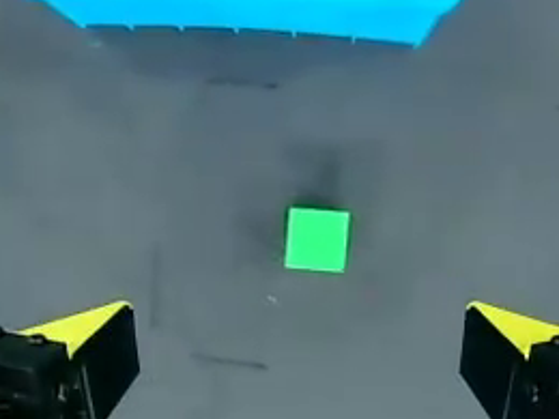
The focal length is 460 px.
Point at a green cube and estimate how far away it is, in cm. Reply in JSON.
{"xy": [317, 230], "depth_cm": 21.6}
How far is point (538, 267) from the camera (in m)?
0.239
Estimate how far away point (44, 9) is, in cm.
26.2
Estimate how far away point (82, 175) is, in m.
0.248
